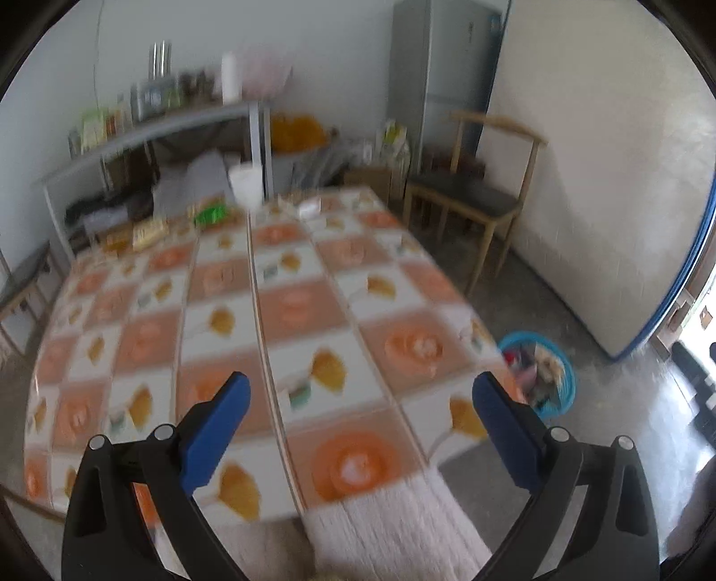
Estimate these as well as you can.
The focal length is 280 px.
> Give the depth of the yellow packet @ (x=150, y=232) relative to the camera. (in centimeters) Just the number.
42
> Give the depth of the metal shelf @ (x=148, y=134) relative to the camera. (in centimeters) Just the number.
61
> Give the depth of the surface at (x=287, y=528) relative to the camera. (in centimeters) Just the number.
21
> Give the depth of the green packet @ (x=210, y=214) relative to the camera. (in centimeters) Just the number.
44
